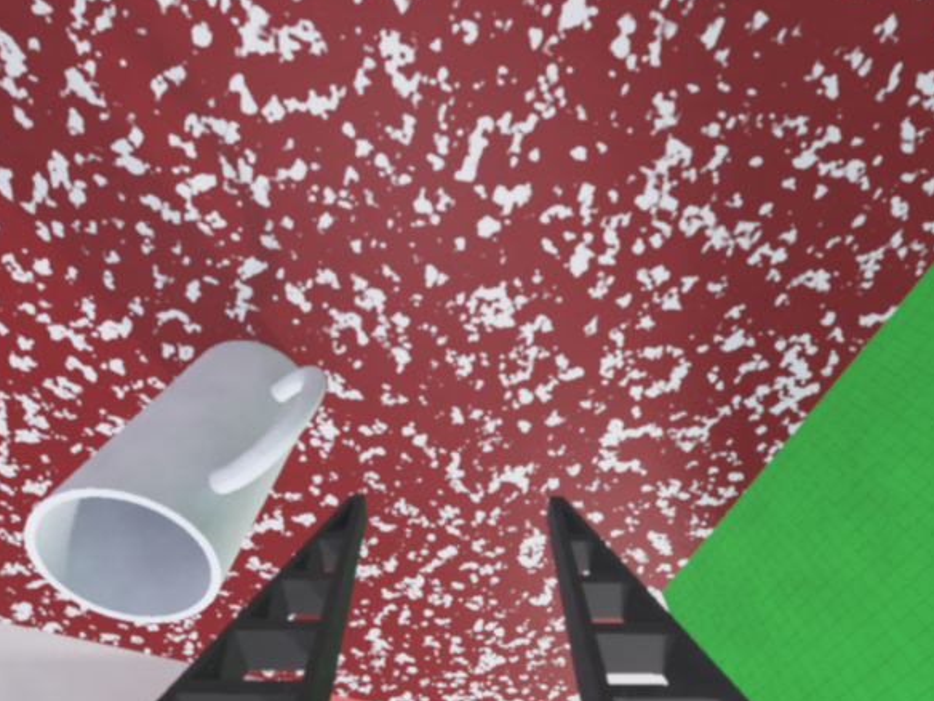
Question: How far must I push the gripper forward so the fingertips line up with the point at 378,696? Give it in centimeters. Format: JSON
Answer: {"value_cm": 13.2}

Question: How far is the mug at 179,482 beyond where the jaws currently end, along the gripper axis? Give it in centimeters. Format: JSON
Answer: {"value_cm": 3.6}

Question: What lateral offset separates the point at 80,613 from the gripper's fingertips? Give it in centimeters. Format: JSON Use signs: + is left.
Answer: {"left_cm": 28.2}

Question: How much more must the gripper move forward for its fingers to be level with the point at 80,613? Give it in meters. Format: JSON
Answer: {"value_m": 0.136}

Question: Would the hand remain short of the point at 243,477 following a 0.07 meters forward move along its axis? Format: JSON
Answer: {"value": false}

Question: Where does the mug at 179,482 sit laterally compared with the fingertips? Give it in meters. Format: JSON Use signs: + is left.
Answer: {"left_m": 0.097}

